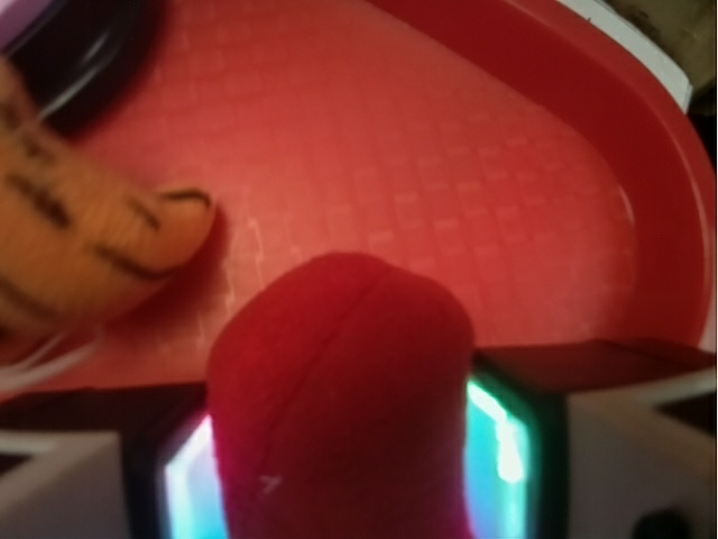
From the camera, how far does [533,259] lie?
0.295 feet

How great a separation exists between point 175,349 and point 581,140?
115 millimetres

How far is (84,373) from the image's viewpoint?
0.260 feet

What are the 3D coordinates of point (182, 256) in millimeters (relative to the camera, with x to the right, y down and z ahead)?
(-29, -3, 68)

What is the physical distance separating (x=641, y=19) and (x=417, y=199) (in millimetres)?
109

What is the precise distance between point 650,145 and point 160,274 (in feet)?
0.37

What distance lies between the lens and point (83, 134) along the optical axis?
8.7 centimetres

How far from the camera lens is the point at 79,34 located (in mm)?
73

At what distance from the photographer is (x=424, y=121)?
93 mm

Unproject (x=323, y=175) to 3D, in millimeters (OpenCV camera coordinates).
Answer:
(-4, -24, 89)

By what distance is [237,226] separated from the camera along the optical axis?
8.6 cm

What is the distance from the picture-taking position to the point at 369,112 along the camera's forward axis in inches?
3.64

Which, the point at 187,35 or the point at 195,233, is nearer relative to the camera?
the point at 195,233

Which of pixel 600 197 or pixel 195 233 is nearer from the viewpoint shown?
pixel 195 233

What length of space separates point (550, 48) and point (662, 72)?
0.06 metres

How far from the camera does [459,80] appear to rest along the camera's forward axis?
95mm

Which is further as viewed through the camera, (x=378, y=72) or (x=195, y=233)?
(x=378, y=72)

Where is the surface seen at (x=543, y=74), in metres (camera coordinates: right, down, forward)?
(0.052, -0.051, 0.090)

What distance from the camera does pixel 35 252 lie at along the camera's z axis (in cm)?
4.6

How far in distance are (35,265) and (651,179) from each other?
12.8cm

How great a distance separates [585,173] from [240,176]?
0.09m
